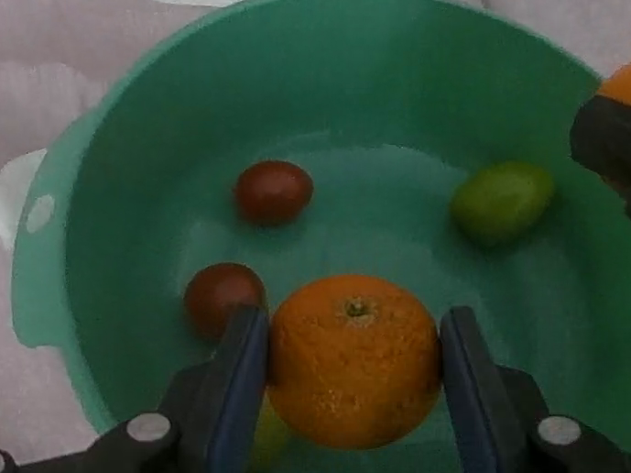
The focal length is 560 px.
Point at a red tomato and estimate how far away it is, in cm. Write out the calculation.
Position in the image: (269, 192)
Edge pixels: (233, 193), (312, 193)
Apparent size = 312 - 233 = 79 px
Actual size ≈ 3.0 cm
Distance = focal length × actual size / apparent size = 560 × 3.0 / 79 = 21.3 cm
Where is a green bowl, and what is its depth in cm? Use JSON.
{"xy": [386, 93], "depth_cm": 23.2}
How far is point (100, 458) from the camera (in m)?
0.068
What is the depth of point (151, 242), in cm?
18.3
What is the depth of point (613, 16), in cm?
32.2
